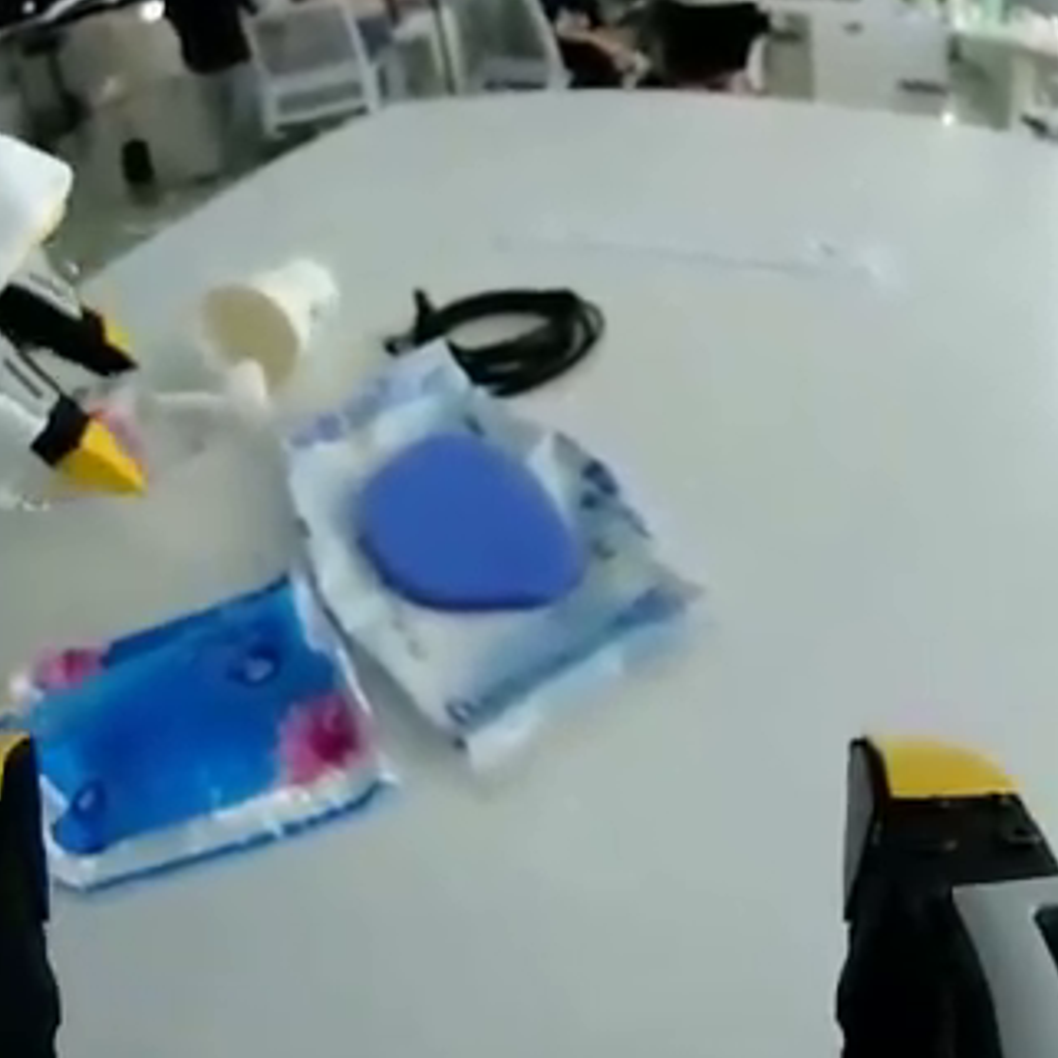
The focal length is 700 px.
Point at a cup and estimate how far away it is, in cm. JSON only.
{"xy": [268, 318], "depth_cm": 38.4}
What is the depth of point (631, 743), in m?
0.204
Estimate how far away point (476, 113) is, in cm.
93.5
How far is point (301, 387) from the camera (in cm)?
40.9
